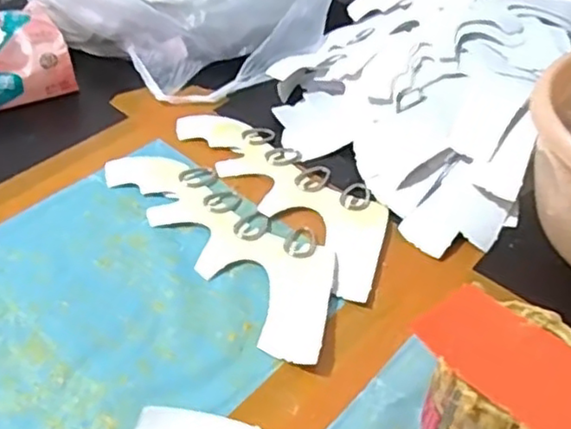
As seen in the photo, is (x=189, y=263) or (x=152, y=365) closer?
(x=152, y=365)

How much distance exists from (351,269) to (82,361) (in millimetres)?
175

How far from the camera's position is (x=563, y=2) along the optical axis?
1.832ft

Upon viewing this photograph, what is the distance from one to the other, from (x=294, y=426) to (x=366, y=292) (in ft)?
0.329

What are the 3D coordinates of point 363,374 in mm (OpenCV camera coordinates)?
(44, 91, 374)

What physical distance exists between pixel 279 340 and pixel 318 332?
23 mm

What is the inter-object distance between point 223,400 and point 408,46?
0.327m

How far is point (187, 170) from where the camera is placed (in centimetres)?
48.9

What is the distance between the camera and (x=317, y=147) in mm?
515

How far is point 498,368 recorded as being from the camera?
294mm

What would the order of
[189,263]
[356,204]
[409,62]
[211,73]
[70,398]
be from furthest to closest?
[211,73], [409,62], [356,204], [189,263], [70,398]

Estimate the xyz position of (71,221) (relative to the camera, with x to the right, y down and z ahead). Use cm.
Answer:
(-15.2, 0.5, 45.3)

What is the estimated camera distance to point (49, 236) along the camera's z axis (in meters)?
0.439

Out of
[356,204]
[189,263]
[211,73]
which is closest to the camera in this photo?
[189,263]

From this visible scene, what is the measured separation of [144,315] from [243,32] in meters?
0.299

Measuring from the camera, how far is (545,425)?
277 millimetres

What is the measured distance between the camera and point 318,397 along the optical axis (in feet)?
1.190

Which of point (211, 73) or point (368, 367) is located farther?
point (211, 73)

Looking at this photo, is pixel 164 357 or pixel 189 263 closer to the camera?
pixel 164 357

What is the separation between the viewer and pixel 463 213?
456mm

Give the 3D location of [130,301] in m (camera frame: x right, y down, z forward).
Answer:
(-0.098, 0.055, 0.406)

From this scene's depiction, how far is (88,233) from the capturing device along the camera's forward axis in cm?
44.6

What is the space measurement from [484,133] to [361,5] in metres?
0.226
